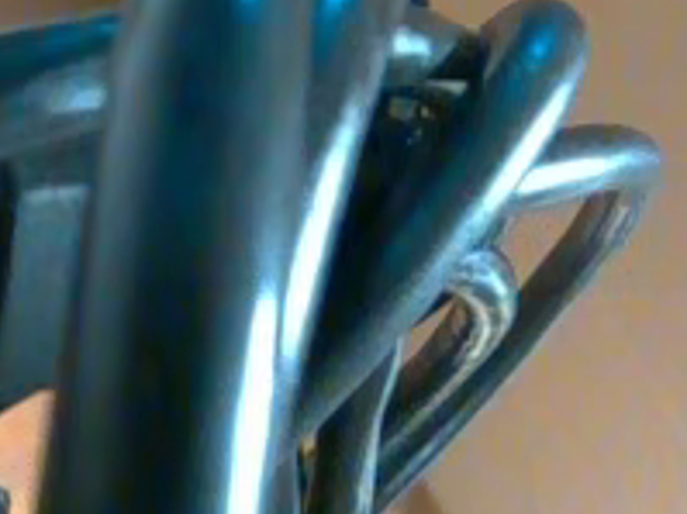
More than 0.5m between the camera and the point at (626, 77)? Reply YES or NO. YES
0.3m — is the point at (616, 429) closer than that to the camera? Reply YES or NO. NO
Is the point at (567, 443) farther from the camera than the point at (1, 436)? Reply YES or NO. YES
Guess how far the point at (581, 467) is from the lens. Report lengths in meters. about 0.833m
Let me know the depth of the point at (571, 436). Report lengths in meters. about 0.831m
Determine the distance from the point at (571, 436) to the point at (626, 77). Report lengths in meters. about 0.247m
